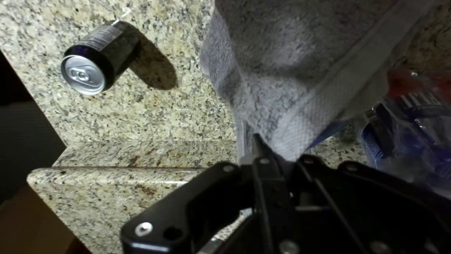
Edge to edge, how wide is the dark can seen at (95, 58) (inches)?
Around 2.6 inches, I'd say.

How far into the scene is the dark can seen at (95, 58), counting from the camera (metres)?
Somewhere near 0.312 metres.

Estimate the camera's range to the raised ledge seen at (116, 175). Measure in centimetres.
It's roughly 47.5 centimetres from the lens.

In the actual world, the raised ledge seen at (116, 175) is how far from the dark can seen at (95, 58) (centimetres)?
The distance is about 24.0 centimetres.

